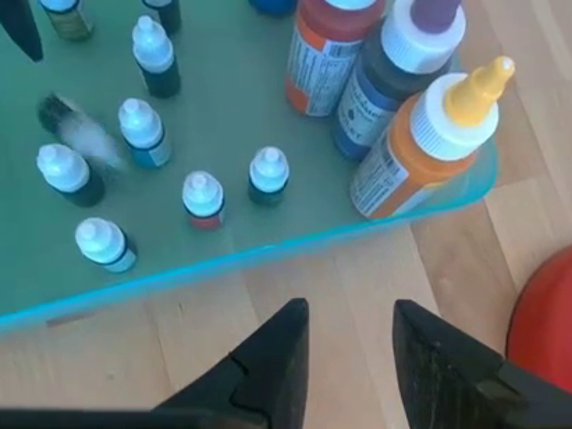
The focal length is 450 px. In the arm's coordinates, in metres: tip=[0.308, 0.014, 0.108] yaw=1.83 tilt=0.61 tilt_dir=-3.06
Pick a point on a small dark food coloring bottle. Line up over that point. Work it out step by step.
Small dark food coloring bottle: pixel (66, 172)
Going straight down, the gripper lands at: (296, 343)
Error right in the picture ≈ -0.101 m
Error up in the picture ≈ 0.066 m
Picture right, in the arm's axes = (cos(yaw), sin(yaw)) = (cos(1.83), sin(1.83)) = (-0.256, 0.967)
Picture up, in the arm's axes = (-sin(yaw), cos(yaw)) = (-0.967, -0.256)
Move = error right × picture right + error up × picture up = -0.101 × (-0.256, 0.967) + 0.066 × (-0.967, -0.256) = (-0.038, -0.115) m
Target = tip + move = (0.308, 0.014) + (-0.038, -0.115) = (0.270, -0.101) m
Distance to move = √((-0.038)² + (-0.115)²) = 0.121 m
Lined up already (within 0.02 m)? 0.121 ≥ 0.02, so no
